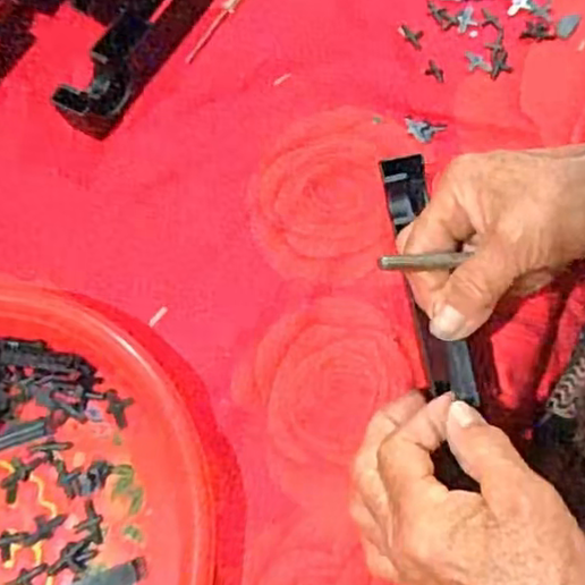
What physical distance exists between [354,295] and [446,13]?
193mm

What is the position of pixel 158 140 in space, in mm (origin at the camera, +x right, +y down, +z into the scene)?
(-78, -90, 449)

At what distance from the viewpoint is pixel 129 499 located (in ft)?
1.23

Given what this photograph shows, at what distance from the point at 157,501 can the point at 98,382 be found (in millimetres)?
68

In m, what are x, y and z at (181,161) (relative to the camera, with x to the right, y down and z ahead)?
(-0.063, -0.076, 0.442)

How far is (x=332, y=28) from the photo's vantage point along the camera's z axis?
45.5 cm

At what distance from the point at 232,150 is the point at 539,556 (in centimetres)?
27.3

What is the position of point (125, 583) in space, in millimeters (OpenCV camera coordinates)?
(-74, 130, 359)

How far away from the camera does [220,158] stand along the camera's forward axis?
17.19 inches

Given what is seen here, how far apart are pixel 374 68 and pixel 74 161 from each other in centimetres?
18.5

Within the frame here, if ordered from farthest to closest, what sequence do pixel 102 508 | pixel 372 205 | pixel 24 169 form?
pixel 24 169 > pixel 372 205 > pixel 102 508

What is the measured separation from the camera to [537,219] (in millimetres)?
290

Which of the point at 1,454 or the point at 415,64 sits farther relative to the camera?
the point at 415,64

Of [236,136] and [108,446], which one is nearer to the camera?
[108,446]

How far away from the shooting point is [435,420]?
320 mm

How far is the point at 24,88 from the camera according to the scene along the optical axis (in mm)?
473

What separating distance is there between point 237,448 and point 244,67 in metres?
0.22

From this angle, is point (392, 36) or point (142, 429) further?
point (392, 36)

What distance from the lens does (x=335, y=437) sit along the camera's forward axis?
376mm

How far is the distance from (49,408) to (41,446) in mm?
18

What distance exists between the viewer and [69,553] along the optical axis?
36.8cm

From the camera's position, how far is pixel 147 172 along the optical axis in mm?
444

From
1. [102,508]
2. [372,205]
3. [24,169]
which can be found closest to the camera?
[102,508]
